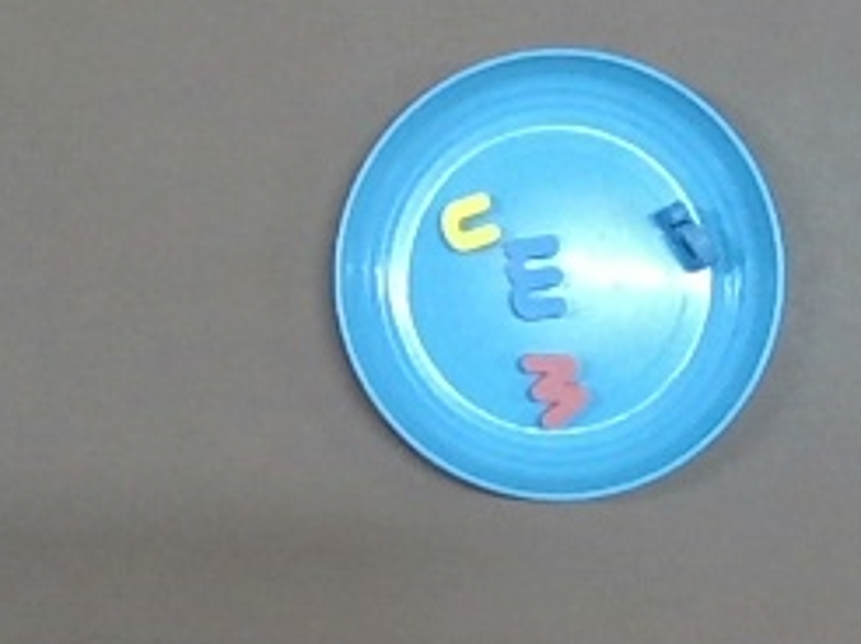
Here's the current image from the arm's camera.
How wide is the blue plate at x=642, y=362, so I know how far to open the claw? Give it in mm. Roughly is fine. Tell me briefly.
roughly 198 millimetres
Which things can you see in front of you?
A round blue plate, yellow, blue and red letter-shaped pieces, and a small dark blue object, on a greyish-brown surface.
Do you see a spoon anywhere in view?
No, there is no spoon in view.
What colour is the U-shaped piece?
Yellow
